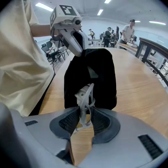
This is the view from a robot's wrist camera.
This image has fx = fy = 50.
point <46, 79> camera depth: 9.0 inches
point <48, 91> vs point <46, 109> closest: point <46, 109>
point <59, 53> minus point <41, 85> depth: 68.1 inches
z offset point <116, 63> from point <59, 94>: 3.9 inches
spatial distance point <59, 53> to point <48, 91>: 95.1 inches
